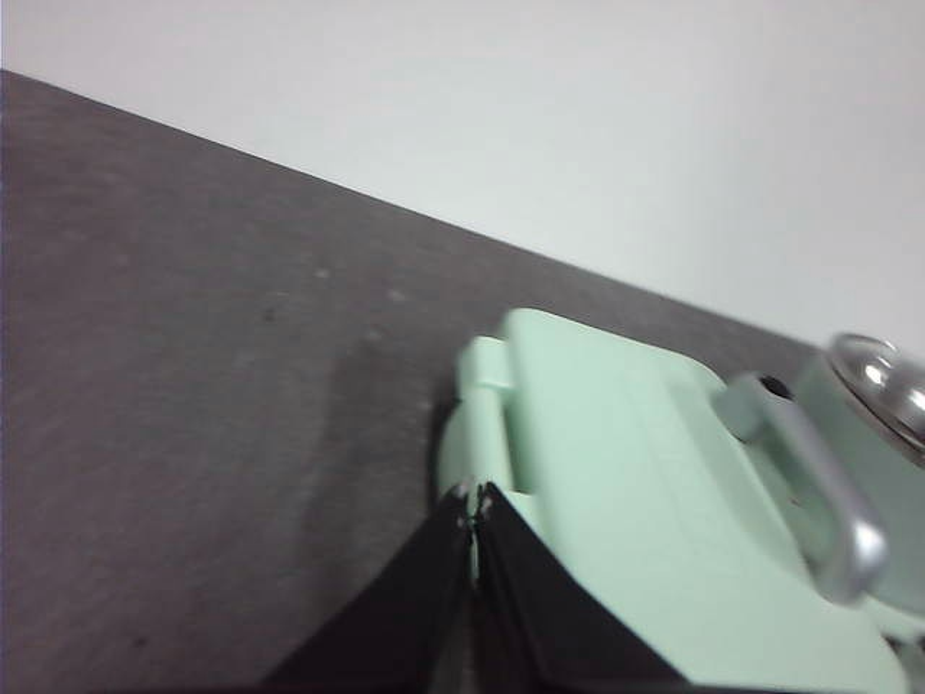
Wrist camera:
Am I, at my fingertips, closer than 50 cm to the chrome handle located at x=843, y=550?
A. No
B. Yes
B
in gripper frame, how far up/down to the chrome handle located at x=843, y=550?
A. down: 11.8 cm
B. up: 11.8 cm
A
